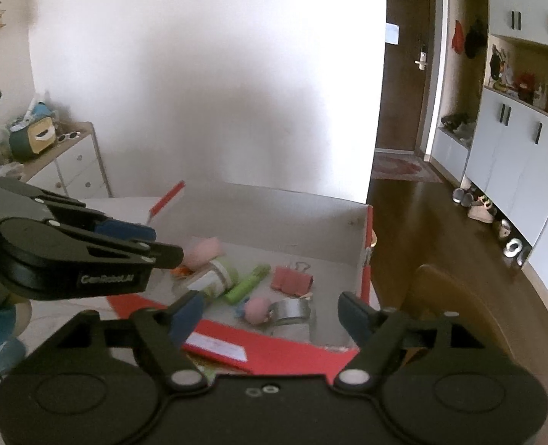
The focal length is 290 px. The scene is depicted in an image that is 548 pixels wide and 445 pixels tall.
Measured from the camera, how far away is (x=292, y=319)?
0.843 ft

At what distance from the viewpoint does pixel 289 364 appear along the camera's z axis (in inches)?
8.72

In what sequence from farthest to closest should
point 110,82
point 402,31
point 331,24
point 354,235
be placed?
1. point 402,31
2. point 110,82
3. point 331,24
4. point 354,235

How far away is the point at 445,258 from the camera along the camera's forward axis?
4.685 ft

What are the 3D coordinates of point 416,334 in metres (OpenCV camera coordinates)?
(0.050, 0.038, 0.084)

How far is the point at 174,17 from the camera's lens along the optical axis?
814 mm

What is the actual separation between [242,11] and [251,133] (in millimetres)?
501

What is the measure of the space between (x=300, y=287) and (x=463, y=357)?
0.959 ft

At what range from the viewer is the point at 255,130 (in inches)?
43.45

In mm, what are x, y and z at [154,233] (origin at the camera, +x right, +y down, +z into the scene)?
(-95, 9, 211)

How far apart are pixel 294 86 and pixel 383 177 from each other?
147.4 cm

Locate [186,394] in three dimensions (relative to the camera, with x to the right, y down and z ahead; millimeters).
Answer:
(-20, 39, 54)

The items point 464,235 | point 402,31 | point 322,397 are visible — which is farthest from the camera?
point 402,31

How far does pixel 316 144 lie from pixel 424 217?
110.6 centimetres

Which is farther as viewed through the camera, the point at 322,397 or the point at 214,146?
the point at 214,146

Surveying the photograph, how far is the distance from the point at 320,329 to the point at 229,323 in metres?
0.11

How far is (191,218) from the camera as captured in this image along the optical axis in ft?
1.41

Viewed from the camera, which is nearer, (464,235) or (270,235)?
(270,235)

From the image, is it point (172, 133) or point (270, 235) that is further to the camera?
point (172, 133)

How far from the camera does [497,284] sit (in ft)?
4.00

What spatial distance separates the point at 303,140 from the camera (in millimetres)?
1129

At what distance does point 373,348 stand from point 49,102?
153.3 centimetres

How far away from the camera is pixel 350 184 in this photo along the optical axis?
1.24 meters
